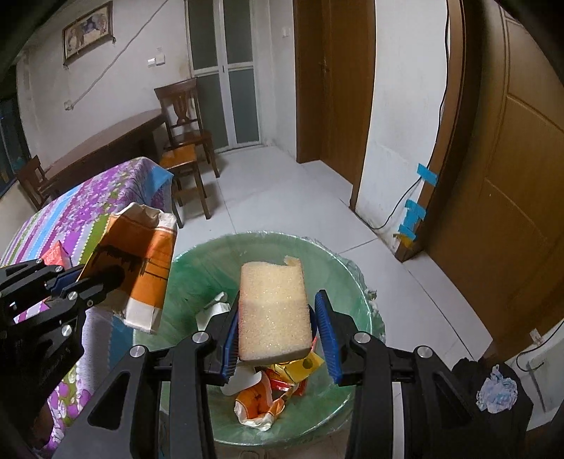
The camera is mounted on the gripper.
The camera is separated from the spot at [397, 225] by 42 inches.
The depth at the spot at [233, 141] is 87 inches.
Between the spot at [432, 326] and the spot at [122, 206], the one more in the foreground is the spot at [122, 206].
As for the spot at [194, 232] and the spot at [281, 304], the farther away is the spot at [194, 232].
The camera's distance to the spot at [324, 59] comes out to 50 inches.
